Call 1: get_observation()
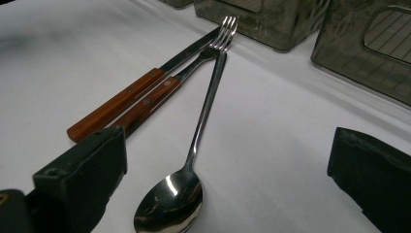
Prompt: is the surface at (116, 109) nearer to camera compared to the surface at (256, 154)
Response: nope

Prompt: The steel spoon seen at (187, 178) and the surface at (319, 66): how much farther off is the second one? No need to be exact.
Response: 6 cm

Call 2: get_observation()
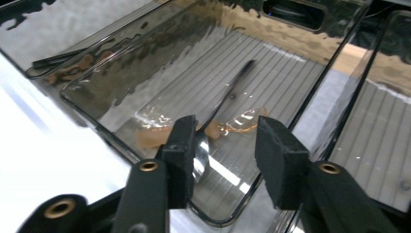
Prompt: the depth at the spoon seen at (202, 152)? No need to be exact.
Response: 20 cm

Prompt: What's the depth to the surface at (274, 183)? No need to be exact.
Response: 8 cm

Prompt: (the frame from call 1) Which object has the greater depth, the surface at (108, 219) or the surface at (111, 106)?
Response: the surface at (111, 106)

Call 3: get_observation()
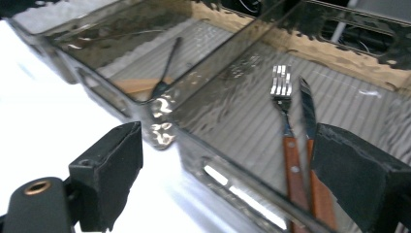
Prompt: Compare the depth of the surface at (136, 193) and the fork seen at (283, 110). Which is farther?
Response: the fork seen at (283, 110)

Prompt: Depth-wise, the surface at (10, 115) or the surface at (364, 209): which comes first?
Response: the surface at (364, 209)

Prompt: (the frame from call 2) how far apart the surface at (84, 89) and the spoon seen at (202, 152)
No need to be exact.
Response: 12 cm

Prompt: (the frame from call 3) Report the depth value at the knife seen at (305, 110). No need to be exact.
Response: 24 cm

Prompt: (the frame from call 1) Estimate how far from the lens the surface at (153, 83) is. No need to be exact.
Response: 20 cm

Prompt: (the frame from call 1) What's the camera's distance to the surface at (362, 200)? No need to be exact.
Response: 7 cm

